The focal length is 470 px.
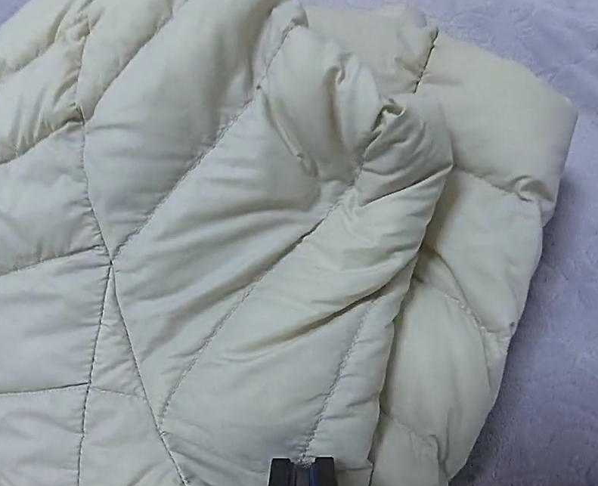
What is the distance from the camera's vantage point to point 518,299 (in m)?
0.138

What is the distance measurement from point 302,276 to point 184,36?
0.287 ft

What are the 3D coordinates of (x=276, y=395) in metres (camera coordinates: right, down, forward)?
(-0.006, 0.041, 0.121)

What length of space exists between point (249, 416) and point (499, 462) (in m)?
0.117

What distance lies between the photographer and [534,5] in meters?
0.232

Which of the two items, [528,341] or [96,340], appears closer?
[96,340]

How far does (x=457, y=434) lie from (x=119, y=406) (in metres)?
0.108

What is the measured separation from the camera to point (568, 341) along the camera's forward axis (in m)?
0.170

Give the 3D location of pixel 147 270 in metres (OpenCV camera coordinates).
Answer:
(-0.046, 0.007, 0.137)

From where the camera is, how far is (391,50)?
0.606ft

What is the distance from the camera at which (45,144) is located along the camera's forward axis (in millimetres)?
152

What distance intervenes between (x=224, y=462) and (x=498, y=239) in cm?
11.2

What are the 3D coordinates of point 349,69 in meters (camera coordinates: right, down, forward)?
(0.015, -0.052, 0.130)

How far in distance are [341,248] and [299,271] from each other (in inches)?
0.55

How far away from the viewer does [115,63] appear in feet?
0.472

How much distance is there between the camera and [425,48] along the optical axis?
0.186 m

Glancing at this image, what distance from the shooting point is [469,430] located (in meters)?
0.131

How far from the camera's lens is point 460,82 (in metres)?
0.173

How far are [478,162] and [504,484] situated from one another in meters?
0.132
